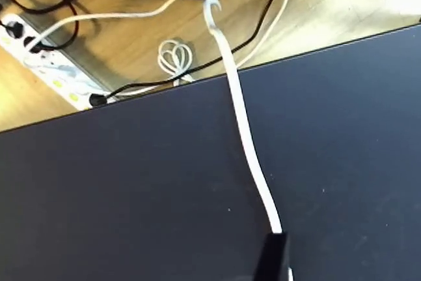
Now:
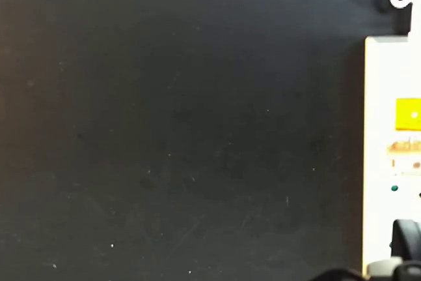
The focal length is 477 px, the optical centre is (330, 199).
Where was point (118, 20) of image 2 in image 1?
out of view
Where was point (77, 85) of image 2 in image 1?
out of view
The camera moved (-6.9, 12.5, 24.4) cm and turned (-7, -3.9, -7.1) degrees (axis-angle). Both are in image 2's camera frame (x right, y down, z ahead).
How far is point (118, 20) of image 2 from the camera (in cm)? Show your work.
Match in image 1: out of view, so can't triangulate
Depth by eye ≈ 27.5 cm
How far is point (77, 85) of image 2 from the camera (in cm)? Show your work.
Match in image 1: out of view, so can't triangulate
Depth by eye ≈ 28.9 cm
